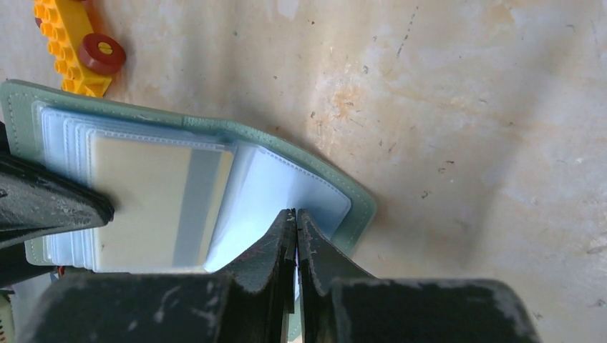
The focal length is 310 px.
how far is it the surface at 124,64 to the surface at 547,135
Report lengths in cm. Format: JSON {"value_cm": 26.3}
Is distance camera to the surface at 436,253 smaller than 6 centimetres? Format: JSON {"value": false}
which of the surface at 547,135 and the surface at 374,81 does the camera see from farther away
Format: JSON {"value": "surface at 374,81"}
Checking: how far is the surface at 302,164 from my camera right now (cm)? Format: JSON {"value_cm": 14.3}
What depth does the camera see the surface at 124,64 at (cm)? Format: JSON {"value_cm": 23.3}
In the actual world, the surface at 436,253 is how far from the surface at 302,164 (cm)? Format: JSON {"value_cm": 6.7}
